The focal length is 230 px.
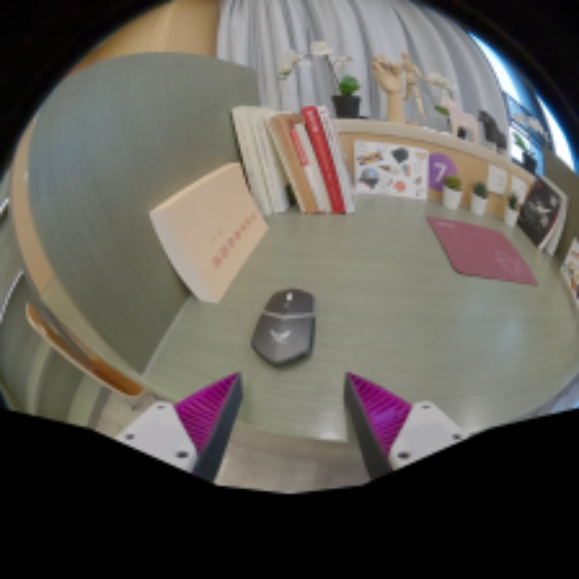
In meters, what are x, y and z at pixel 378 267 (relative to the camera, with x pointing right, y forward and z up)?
(0.135, 0.325, 0.032)

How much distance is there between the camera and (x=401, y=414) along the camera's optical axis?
90 mm

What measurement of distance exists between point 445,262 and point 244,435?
102.7 cm

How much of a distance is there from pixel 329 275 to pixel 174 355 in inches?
9.45

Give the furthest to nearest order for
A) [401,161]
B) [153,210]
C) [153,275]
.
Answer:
[401,161] > [153,275] > [153,210]

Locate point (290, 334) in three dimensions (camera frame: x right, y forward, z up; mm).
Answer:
(1, 223, -46)

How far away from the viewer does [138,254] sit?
220 mm

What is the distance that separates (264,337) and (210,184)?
0.237 metres

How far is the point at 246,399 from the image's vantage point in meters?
0.201

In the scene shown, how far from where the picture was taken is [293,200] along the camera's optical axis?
0.535 meters

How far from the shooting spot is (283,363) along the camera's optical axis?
0.215m

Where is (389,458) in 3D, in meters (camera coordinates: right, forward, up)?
(0.038, 0.061, -0.065)

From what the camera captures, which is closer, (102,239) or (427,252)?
(102,239)

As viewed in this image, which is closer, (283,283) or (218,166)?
(283,283)

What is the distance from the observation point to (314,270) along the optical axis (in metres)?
0.338

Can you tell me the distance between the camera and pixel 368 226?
422 millimetres

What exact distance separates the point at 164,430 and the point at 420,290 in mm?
319

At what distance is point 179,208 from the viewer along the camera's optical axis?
247 mm

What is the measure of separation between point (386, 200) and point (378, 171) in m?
0.085

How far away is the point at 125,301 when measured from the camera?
0.206 m

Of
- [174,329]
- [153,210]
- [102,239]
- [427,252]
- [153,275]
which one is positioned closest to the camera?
[102,239]

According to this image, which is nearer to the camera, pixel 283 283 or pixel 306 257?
pixel 283 283

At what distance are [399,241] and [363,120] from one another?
0.363 meters
